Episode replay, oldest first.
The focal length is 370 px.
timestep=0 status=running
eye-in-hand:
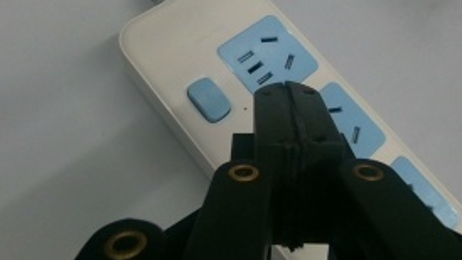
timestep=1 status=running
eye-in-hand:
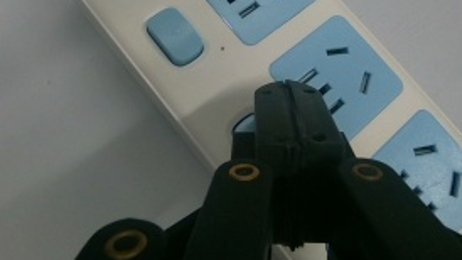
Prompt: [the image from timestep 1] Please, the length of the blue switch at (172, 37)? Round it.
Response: 2cm

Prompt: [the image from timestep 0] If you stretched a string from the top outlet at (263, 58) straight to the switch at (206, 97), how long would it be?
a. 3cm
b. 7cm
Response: a

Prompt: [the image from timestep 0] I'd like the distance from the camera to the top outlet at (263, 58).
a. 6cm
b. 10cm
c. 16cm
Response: c

